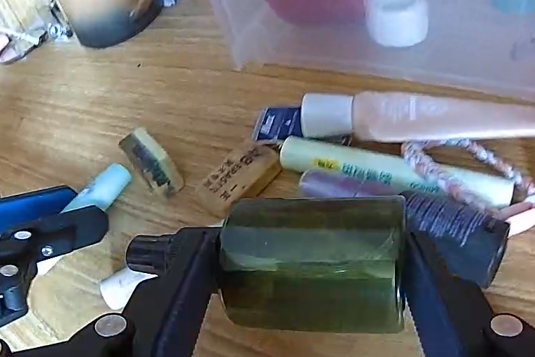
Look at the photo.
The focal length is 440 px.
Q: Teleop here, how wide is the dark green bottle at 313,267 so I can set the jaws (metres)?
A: Approximately 0.046 m
